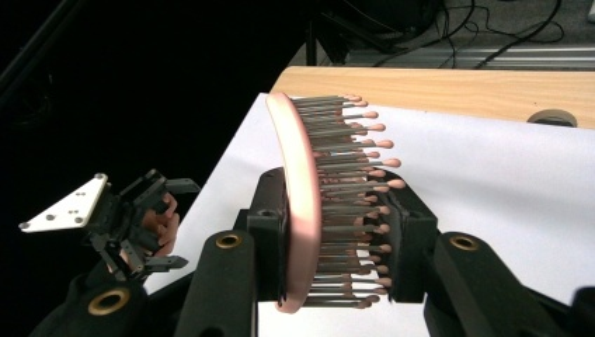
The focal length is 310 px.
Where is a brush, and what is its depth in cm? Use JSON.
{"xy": [337, 275], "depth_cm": 9.0}
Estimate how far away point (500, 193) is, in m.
0.36
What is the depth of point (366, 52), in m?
1.76
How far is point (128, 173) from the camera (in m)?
1.10
